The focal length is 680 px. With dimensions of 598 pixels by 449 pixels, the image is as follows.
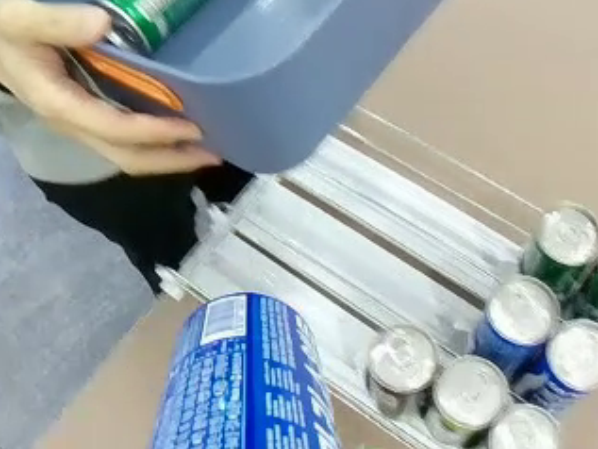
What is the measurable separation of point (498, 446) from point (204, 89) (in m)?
0.310

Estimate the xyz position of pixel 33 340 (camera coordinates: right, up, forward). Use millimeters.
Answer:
(-671, -289, 1609)

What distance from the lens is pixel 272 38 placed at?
0.441 m

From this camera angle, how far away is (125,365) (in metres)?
0.628

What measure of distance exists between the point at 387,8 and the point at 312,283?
32.4 centimetres

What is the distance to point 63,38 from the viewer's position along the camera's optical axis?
33.3 centimetres

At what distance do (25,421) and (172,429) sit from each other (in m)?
1.573

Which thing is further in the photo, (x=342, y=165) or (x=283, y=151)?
(x=342, y=165)

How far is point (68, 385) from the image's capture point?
1546 millimetres

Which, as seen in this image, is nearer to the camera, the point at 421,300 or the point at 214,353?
the point at 214,353

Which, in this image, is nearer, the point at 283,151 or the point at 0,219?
the point at 283,151

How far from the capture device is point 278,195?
26.96 inches

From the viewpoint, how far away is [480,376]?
1.525 ft

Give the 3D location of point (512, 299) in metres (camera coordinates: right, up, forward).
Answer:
(0.154, -0.052, 0.471)

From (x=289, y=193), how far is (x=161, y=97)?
339mm

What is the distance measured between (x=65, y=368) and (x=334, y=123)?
54.36 inches

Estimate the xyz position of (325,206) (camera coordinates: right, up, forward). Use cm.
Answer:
(2.6, 1.8, 67.6)

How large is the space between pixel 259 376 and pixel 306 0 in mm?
357

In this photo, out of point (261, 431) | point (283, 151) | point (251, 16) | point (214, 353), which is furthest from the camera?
point (251, 16)

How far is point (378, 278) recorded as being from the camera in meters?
0.634

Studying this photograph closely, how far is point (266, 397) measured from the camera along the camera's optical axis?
5.61 inches

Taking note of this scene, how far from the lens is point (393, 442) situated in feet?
1.868

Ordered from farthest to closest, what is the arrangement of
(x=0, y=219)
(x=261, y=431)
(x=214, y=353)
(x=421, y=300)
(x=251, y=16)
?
(x=0, y=219) → (x=421, y=300) → (x=251, y=16) → (x=214, y=353) → (x=261, y=431)
